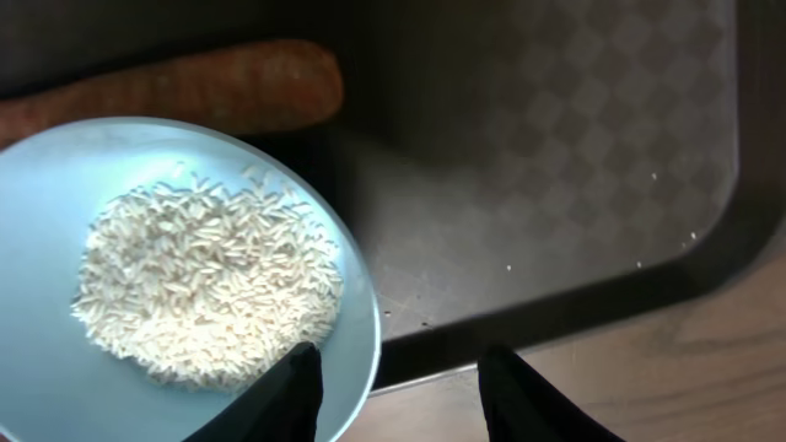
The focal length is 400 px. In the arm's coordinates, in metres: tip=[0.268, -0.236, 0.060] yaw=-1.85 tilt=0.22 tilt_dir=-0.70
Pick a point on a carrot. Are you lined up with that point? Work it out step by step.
Carrot: pixel (252, 87)
Where the gripper would land: (378, 264)
Gap right in the image ≈ -0.037 m
Gap up in the image ≈ 0.064 m
Image right, in the arm's axes = (cos(yaw), sin(yaw)) = (cos(-1.85), sin(-1.85)) = (-0.276, -0.961)
Image up, in the arm's axes = (-sin(yaw), cos(yaw)) = (0.961, -0.276)
Move = gap right * image right + gap up * image up = -0.037 * (-0.276, -0.961) + 0.064 * (0.961, -0.276) = (0.072, 0.018) m
New position = tip + move = (0.268, -0.236) + (0.072, 0.018) = (0.340, -0.218) m
Distance to move = sqrt(0.072^2 + 0.018^2) = 0.074 m
Lined up (within 0.02 m)? 0.074 >= 0.02, so no
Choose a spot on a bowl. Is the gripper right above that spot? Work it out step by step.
Bowl: pixel (80, 394)
Where the gripper would land: (378, 264)
Gap right in the image ≈ -0.103 m
Gap up in the image ≈ -0.037 m
Image right, in the arm's axes = (cos(yaw), sin(yaw)) = (cos(-1.85), sin(-1.85)) = (-0.276, -0.961)
Image up, in the arm's axes = (-sin(yaw), cos(yaw)) = (0.961, -0.276)
Move = gap right * image right + gap up * image up = -0.103 * (-0.276, -0.961) + (-0.037) * (0.961, -0.276) = (-0.007, 0.109) m
New position = tip + move = (0.268, -0.236) + (-0.007, 0.109) = (0.261, -0.127) m
Distance to move = sqrt((-0.007)^2 + 0.109^2) = 0.109 m
Lined up (within 0.02 m)? 0.109 >= 0.02, so no
